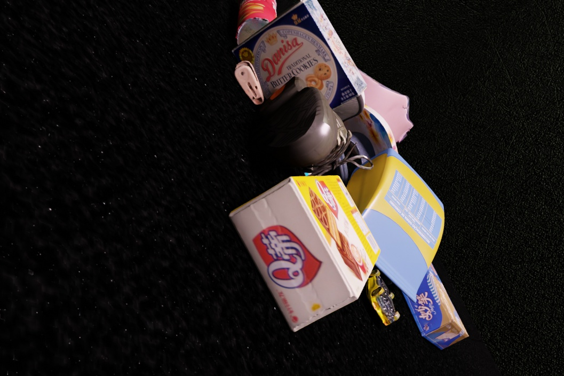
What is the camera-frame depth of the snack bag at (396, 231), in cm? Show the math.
Opposite edges: (353, 172), (429, 267)
Real span across the view ~ 19.4 cm
Span in pixels = sqrt((429 - 353)**2 + (267 - 172)**2) = 122 px
Focal length ~ 490 px
Depth = focal length * real span / span in pixels = 490 * 19.4 / 122 = 77.9 cm
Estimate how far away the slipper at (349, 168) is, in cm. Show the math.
Opposite edges: (335, 172), (369, 139)
Real span across the view ~ 9.2 cm
Span in pixels = sqrt((369 - 335)**2 + (172 - 139)**2) = 47 px
Depth = focal length * real span / span in pixels = 490 * 9.2 / 47 = 95.9 cm
